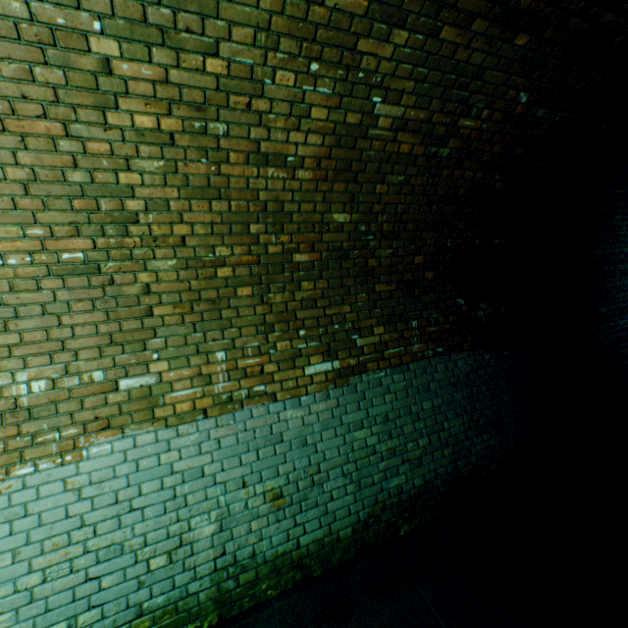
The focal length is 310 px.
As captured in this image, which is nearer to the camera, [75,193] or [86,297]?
[75,193]

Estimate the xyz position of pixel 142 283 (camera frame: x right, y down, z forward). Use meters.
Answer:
(-1.39, -0.25, 2.55)

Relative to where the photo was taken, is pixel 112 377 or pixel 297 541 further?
pixel 297 541

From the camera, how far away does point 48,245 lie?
7.38 ft

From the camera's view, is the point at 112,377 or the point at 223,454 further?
the point at 223,454

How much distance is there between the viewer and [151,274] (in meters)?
2.56

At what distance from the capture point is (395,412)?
134 inches

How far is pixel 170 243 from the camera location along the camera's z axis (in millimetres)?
2559

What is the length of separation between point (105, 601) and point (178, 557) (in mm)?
505

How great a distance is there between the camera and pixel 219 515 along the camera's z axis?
262 cm

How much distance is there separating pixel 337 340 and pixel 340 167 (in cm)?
166

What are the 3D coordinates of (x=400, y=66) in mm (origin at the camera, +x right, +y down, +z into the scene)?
(668, -1905, 2414)

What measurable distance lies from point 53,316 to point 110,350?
453 mm

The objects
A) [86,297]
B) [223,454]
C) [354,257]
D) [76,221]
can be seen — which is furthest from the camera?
[354,257]

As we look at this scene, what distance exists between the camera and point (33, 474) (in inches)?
88.0

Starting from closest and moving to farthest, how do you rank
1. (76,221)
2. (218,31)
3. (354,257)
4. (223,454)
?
(218,31) < (76,221) < (223,454) < (354,257)

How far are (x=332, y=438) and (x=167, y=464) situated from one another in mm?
1474

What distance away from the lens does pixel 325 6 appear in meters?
1.97

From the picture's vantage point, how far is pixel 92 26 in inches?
68.3

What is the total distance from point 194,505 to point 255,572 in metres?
0.78

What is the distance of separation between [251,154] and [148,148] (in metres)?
0.73

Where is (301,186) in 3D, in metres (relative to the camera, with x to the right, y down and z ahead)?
(-0.11, -1.13, 2.79)

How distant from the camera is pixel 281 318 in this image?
9.98ft
